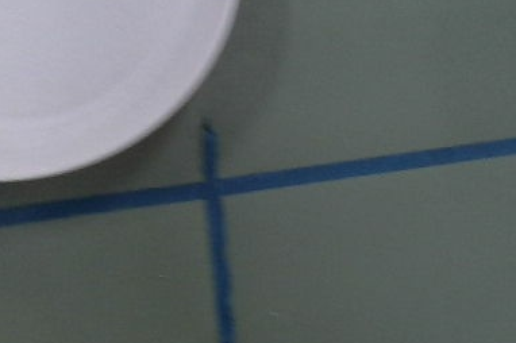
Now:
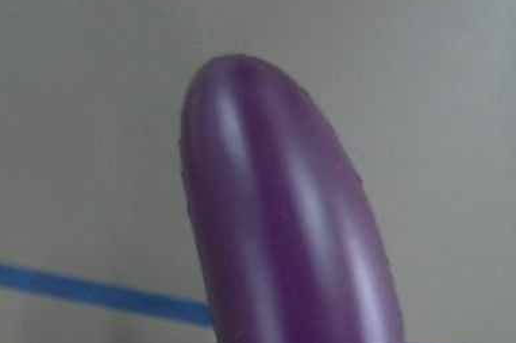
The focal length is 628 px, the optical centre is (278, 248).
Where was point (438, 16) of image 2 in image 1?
out of view
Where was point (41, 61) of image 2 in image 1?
out of view
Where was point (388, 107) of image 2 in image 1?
out of view
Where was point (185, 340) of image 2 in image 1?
out of view
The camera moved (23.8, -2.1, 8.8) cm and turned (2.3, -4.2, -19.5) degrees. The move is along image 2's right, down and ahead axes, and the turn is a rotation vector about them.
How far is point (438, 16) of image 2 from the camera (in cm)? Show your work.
In image 1: out of view, so can't triangulate
Depth ≈ 28.0 cm
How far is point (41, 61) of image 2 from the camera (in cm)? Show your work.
In image 1: out of view, so can't triangulate
Depth ≈ 26.8 cm
